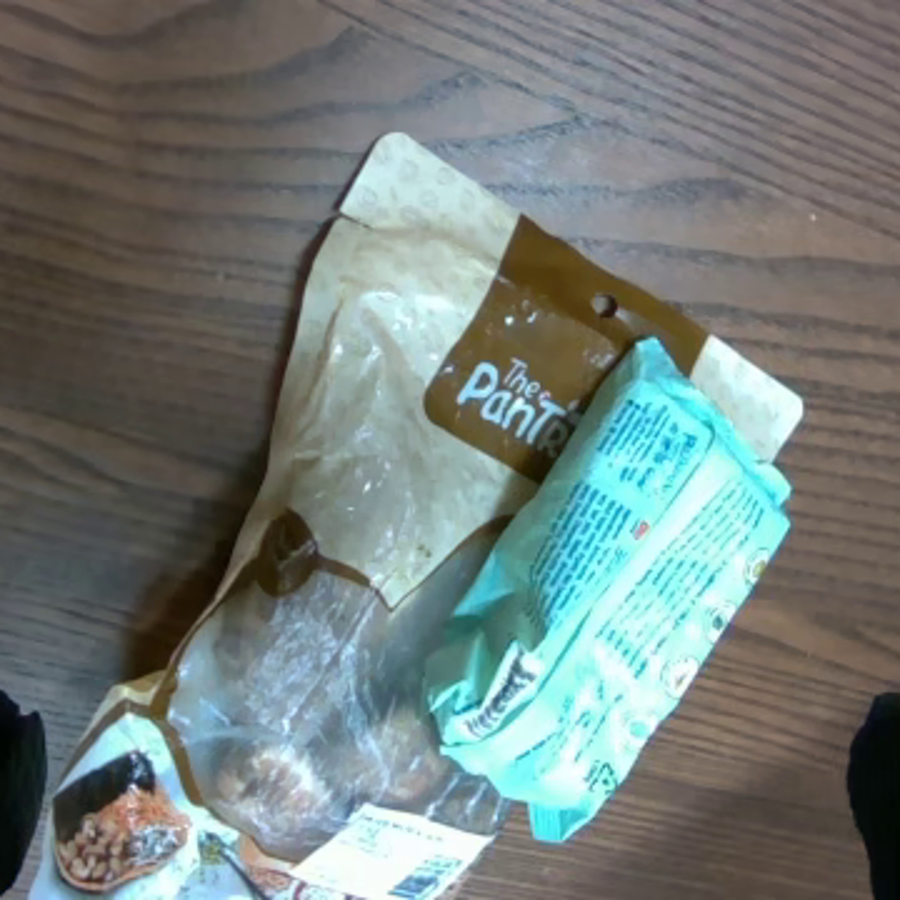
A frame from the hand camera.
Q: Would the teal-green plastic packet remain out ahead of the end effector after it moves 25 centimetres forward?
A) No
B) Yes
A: A) No
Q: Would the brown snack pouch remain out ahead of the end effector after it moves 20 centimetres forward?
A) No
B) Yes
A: A) No
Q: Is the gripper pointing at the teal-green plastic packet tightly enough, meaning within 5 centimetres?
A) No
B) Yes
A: A) No
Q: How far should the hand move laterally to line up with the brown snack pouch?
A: right 1.4 centimetres
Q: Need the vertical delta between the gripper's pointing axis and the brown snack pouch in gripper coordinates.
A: up 0.8 centimetres
